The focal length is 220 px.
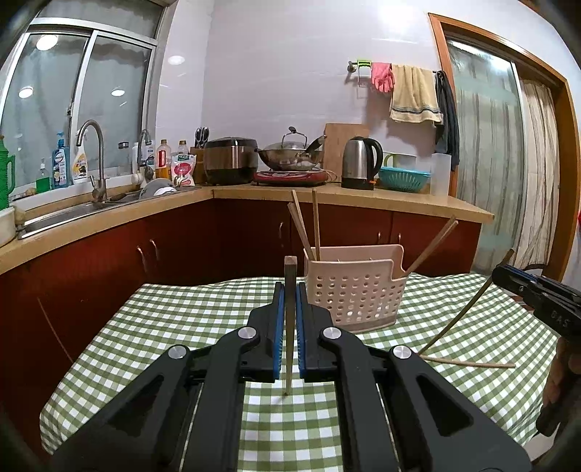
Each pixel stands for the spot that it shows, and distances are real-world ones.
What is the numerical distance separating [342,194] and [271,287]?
0.400m

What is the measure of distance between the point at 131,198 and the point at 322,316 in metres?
0.991

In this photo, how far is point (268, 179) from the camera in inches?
36.51

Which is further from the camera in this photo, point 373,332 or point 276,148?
point 276,148

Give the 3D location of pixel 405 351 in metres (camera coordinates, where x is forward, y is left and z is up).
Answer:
(0.062, -0.039, -0.040)

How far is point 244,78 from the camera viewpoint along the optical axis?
125.4cm

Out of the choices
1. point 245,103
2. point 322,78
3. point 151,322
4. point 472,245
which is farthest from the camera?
point 245,103

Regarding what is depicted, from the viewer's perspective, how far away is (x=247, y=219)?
89.0 cm

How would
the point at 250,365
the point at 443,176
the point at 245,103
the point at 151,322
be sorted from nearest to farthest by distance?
the point at 250,365, the point at 151,322, the point at 443,176, the point at 245,103

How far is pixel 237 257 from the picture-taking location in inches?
37.91

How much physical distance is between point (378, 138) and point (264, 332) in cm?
130.2

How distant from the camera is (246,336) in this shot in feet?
0.243

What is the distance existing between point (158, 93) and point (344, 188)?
127.6 centimetres

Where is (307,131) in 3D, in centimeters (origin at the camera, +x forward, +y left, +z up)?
(124.4, -10.1, 62.1)

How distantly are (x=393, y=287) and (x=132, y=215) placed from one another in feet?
2.223

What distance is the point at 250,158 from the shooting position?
1059 millimetres

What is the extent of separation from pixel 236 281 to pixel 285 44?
4.910 ft

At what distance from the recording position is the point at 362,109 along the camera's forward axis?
110.3cm

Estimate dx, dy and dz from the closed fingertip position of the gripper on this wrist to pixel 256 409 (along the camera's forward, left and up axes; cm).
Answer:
(8.7, 4.3, -18.6)

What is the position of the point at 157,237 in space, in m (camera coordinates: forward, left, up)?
(0.644, 0.440, -0.008)

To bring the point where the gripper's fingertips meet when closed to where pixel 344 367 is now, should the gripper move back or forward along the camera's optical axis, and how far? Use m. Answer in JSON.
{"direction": "back", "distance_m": 0.072}

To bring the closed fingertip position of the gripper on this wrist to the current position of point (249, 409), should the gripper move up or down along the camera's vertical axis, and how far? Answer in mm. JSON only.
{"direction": "down", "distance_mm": 186}

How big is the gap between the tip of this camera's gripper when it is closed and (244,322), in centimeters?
30.6

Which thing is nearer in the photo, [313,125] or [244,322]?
[244,322]

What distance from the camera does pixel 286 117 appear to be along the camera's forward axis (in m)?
1.258

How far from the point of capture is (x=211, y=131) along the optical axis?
1.445m

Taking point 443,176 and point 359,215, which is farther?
point 443,176
